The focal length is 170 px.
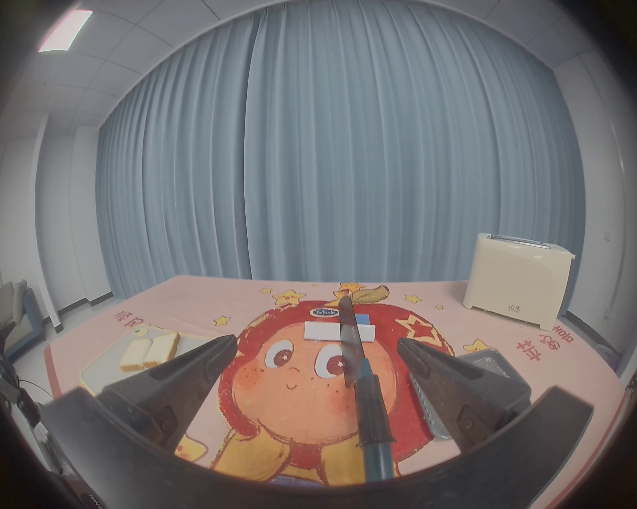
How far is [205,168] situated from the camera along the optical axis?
38.35 inches

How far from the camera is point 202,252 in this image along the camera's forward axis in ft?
3.764

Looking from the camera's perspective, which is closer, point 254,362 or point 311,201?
point 254,362

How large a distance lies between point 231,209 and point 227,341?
108.5 centimetres

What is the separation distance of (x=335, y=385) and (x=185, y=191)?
151.1cm

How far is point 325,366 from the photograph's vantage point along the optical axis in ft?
0.717

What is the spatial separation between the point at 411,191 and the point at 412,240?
0.269 meters

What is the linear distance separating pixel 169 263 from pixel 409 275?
188.7 centimetres

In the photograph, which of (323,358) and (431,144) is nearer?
(323,358)

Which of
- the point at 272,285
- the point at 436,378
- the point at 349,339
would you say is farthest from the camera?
the point at 272,285

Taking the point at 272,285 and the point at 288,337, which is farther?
the point at 272,285

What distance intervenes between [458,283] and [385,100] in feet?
3.206

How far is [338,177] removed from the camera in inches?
34.80

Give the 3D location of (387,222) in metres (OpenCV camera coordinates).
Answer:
(0.366, -0.171, 0.874)

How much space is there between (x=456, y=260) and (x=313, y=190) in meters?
0.947

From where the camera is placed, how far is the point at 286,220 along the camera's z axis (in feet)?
3.234

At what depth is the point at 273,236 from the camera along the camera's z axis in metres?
1.020

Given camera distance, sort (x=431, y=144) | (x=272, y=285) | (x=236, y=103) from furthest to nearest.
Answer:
(x=236, y=103) > (x=431, y=144) > (x=272, y=285)

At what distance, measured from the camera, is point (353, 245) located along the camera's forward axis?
3.093 ft

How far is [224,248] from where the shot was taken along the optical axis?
3.556ft

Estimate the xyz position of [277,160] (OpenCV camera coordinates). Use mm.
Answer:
(-230, -529, 886)

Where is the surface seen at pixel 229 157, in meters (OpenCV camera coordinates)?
(-0.546, -0.601, 0.909)

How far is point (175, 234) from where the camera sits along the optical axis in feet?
3.832
